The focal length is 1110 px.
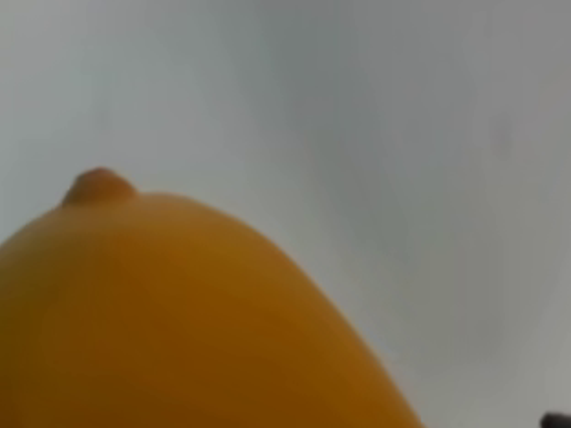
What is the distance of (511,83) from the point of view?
27.1cm

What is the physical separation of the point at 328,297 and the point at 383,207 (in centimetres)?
2.5

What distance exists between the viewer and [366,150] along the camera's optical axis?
0.27 m

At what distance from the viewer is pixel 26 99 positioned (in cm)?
27.6

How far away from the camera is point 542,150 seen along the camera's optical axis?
269mm

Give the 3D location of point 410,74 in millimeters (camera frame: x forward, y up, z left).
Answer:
(273, 34, -30)

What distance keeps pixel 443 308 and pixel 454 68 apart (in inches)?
2.26

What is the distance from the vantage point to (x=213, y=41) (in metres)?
0.28

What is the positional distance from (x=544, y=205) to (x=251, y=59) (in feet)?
0.26

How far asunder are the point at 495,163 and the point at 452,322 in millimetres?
39

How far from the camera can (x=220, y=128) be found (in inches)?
10.77

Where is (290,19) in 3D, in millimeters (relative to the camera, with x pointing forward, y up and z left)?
(275, 48, -1)

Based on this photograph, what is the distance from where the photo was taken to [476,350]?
264 mm

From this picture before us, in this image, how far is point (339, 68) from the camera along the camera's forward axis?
27.4cm

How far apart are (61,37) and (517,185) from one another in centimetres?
11.7

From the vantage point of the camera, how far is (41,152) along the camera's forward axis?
0.28 m

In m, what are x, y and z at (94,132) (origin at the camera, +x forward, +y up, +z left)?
(0.275, 0.020, 0.048)
